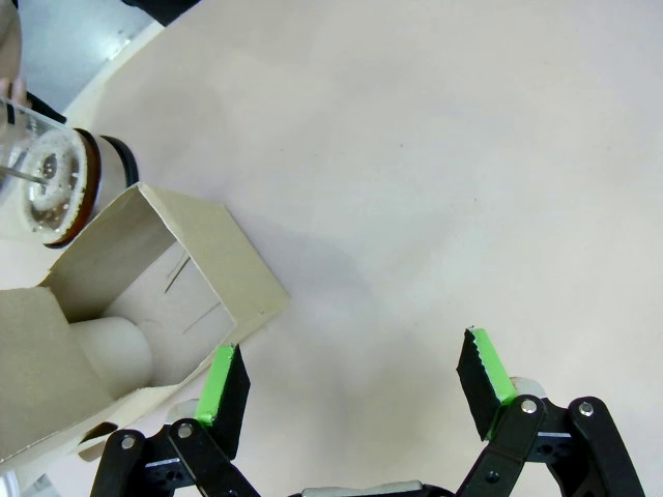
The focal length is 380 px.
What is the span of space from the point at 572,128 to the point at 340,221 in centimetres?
18.0

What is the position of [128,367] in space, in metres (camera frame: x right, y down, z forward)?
(-0.140, 0.078, 0.226)

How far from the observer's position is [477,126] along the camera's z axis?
0.751ft

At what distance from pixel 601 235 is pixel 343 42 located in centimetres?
22.9

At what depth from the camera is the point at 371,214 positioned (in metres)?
0.237

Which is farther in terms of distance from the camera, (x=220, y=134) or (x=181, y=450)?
(x=220, y=134)

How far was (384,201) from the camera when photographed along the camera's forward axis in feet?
0.775

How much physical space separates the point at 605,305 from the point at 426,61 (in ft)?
0.697

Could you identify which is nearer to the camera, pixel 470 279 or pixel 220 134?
pixel 470 279

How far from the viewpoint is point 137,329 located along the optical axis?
0.257 m

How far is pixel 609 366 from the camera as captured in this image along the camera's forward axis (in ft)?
0.680

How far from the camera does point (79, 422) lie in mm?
134

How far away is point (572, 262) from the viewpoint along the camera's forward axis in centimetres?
21.6

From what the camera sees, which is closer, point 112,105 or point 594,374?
point 594,374

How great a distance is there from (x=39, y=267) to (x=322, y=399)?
284 millimetres

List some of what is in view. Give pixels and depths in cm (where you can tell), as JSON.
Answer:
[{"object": "clear jug", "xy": [58, 186]}, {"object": "brown cardboard carrier", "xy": [135, 300], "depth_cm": 25.9}]

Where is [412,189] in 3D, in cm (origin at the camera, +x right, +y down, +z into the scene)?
(5.2, -4.1, 23.4)

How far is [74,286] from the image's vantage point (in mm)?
201
